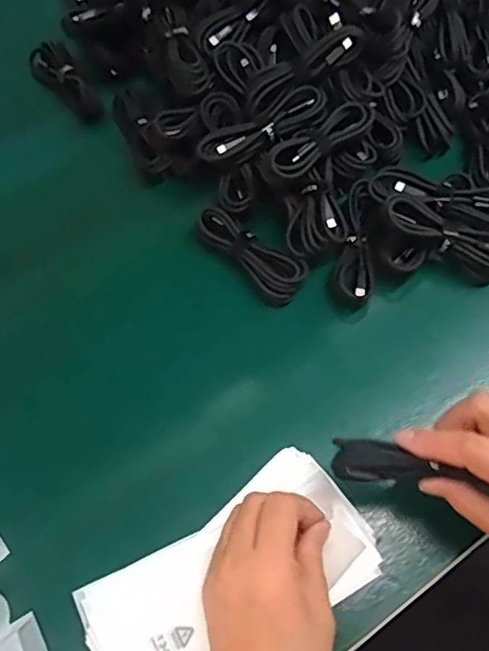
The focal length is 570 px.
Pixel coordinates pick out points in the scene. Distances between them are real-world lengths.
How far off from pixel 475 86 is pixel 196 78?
255 millimetres

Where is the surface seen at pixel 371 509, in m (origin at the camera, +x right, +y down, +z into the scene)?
(0.088, 0.128, 0.390)

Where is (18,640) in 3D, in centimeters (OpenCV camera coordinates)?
(-13.4, 18.6, 33.4)

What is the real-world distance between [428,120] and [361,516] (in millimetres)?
347

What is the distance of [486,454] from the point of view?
302 millimetres

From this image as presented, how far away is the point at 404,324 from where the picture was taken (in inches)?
17.83

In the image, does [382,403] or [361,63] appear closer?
[382,403]

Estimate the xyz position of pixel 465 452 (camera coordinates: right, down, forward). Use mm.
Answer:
(120, 69, 305)

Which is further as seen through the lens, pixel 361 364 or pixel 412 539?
pixel 361 364

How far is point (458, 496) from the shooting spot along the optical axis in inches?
12.74

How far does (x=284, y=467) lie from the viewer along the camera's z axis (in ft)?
1.22

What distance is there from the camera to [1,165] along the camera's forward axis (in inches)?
29.63

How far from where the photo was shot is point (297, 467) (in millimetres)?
372

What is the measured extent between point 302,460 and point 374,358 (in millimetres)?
114

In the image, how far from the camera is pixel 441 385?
42.3 cm

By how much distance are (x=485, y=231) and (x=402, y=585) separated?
0.891 feet

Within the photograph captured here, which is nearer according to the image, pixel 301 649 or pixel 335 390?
pixel 301 649

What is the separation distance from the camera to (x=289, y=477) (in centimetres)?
36.2

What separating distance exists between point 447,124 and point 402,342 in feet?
0.71

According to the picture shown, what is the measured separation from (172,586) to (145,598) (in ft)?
0.06

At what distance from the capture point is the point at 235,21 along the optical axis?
0.51m

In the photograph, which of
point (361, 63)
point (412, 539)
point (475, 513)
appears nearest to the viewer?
point (475, 513)

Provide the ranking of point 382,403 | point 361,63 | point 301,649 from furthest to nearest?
point 361,63 > point 382,403 > point 301,649
